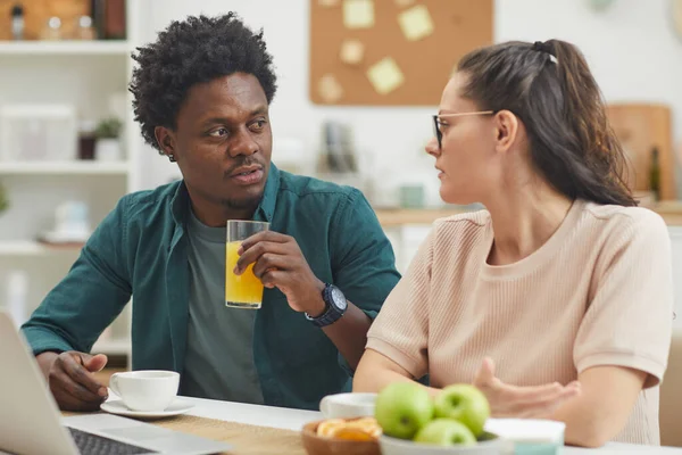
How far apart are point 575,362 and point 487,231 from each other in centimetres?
33

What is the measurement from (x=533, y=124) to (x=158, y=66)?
855mm

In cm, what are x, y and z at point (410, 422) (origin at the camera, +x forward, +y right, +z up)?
(103, 8, -21)

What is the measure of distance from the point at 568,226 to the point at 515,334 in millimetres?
198

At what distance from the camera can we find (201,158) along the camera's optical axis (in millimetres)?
1948

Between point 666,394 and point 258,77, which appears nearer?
point 666,394

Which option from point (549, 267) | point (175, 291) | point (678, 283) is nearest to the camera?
point (549, 267)

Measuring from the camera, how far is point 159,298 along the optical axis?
2.06 meters

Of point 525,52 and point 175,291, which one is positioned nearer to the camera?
point 525,52

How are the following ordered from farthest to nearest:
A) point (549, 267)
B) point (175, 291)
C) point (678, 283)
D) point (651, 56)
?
point (651, 56) → point (678, 283) → point (175, 291) → point (549, 267)

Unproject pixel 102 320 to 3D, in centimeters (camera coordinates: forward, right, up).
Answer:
(208, -52, -20)

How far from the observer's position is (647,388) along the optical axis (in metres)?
1.41

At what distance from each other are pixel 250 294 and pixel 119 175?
3.08 metres

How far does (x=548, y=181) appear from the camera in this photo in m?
1.61

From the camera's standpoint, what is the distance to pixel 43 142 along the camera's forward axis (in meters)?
4.47

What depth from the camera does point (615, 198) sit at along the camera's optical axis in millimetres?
1608

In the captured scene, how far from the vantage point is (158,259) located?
6.73ft

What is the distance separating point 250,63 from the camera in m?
2.01

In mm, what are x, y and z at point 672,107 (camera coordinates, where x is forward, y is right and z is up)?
(4520, 1567, 567)

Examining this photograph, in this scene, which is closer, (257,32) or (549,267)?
(549,267)

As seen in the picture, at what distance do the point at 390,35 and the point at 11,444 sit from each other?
12.1 feet

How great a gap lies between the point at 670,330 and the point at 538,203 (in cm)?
32

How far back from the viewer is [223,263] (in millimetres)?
2018
